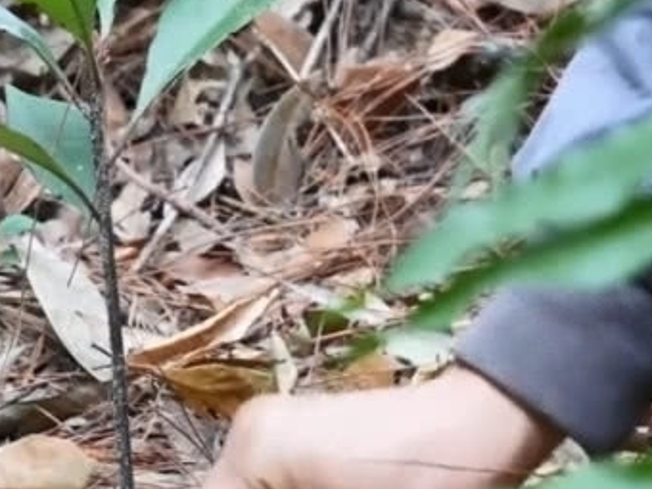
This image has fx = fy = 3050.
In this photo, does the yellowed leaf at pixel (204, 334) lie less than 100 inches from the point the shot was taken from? Yes
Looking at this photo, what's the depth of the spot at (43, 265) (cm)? Close to 126.6 centimetres.
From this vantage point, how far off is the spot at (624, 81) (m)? Around 0.968 metres.
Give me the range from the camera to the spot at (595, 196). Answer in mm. Estimated at 622 millimetres.
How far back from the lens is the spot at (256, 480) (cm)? That's 100.3 centimetres.
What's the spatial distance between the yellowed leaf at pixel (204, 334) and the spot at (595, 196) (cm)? roughly 60.1 centimetres
